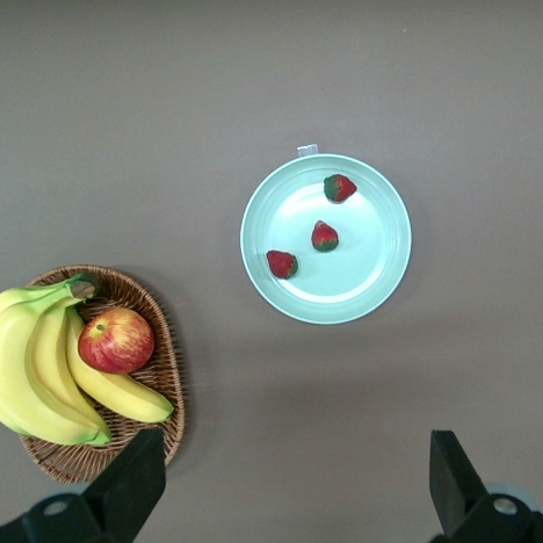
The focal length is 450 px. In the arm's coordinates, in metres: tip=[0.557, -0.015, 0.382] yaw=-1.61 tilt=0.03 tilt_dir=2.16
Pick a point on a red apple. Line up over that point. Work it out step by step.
Red apple: pixel (116, 340)
Where the gripper would land: (325, 288)
Error right in the image ~ -0.227 m
Error up in the image ~ -0.044 m
Image right, in the arm's axes = (cos(yaw), sin(yaw)) = (cos(-1.61), sin(-1.61)) = (-0.039, -0.999)
Image up, in the arm's axes = (-sin(yaw), cos(yaw)) = (0.999, -0.039)
Move = error right * image right + error up * image up = -0.227 * (-0.039, -0.999) + (-0.044) * (0.999, -0.039) = (-0.035, 0.228) m
Goal = tip + move = (0.557, -0.015) + (-0.035, 0.228) = (0.522, 0.213) m
Distance to move = sqrt((-0.035)**2 + 0.228**2) = 0.231 m
Lined up to begin with (within 0.02 m)? 0.231 >= 0.02, so no
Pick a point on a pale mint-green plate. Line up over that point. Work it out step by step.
Pale mint-green plate: pixel (338, 284)
Where the gripper would land: (325, 288)
Error right in the image ~ 0.015 m
Error up in the image ~ 0.005 m
Image right, in the arm's axes = (cos(yaw), sin(yaw)) = (cos(-1.61), sin(-1.61)) = (-0.039, -0.999)
Image up, in the arm's axes = (-sin(yaw), cos(yaw)) = (0.999, -0.039)
Move = error right * image right + error up * image up = 0.015 * (-0.039, -0.999) + 0.005 * (0.999, -0.039) = (0.004, -0.015) m
Goal = tip + move = (0.557, -0.015) + (0.004, -0.015) = (0.561, -0.030) m
Distance to move = sqrt(0.004**2 + (-0.015)**2) = 0.016 m
Lined up to begin with (within 0.02 m)? 0.016 < 0.02, so yes
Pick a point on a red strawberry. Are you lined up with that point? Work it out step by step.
Red strawberry: pixel (338, 186)
Where the gripper would land: (325, 288)
Error right in the image ~ 0.016 m
Error up in the image ~ 0.121 m
Image right, in the arm's axes = (cos(yaw), sin(yaw)) = (cos(-1.61), sin(-1.61)) = (-0.039, -0.999)
Image up, in the arm's axes = (-sin(yaw), cos(yaw)) = (0.999, -0.039)
Move = error right * image right + error up * image up = 0.016 * (-0.039, -0.999) + 0.121 * (0.999, -0.039) = (0.120, -0.021) m
Goal = tip + move = (0.557, -0.015) + (0.120, -0.021) = (0.677, -0.036) m
Distance to move = sqrt(0.120**2 + (-0.021)**2) = 0.122 m
Lined up (within 0.02 m)? 0.122 >= 0.02, so no
